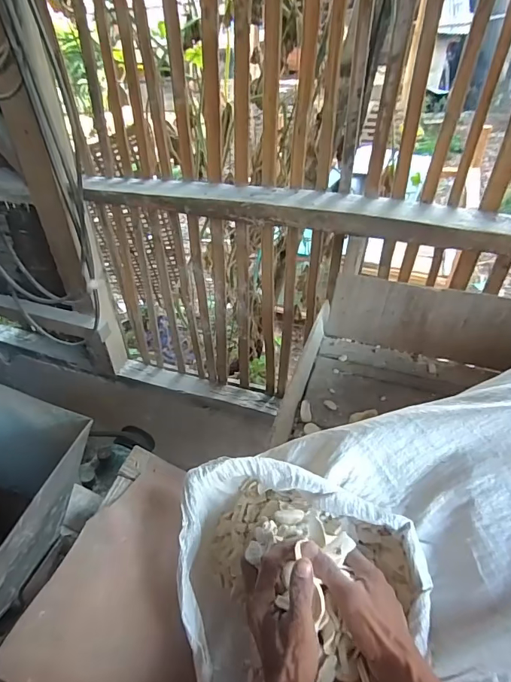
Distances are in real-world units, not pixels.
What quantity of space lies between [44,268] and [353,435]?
110.9 cm

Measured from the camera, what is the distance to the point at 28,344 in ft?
4.855

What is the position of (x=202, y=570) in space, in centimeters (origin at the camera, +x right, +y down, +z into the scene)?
(-7.3, 30.6, 53.9)

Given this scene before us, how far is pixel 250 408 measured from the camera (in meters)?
1.291

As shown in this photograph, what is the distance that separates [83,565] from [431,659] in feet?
1.312

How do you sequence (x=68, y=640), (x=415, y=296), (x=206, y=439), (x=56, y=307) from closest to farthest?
(x=68, y=640), (x=415, y=296), (x=56, y=307), (x=206, y=439)

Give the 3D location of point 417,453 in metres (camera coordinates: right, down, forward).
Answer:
(0.205, 0.147, 0.557)

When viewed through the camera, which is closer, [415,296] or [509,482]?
[509,482]

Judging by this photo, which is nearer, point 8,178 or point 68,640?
point 68,640

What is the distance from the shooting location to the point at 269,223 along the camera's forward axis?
893mm

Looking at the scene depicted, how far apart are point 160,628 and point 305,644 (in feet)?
0.638

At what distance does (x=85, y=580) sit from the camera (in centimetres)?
47.9

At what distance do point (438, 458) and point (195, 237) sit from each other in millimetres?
740

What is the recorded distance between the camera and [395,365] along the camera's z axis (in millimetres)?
929

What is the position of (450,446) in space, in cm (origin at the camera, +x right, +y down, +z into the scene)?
(24.3, 13.5, 55.0)

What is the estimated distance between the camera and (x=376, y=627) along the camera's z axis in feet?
1.277

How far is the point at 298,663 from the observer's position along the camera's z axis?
1.236ft

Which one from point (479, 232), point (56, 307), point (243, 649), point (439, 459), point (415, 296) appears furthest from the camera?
point (56, 307)

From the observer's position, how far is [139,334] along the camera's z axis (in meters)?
1.337

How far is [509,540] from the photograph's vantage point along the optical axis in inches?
19.26

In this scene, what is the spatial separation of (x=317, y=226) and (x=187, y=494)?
1.874ft

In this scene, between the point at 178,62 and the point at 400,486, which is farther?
the point at 178,62

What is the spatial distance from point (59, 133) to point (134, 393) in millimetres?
841
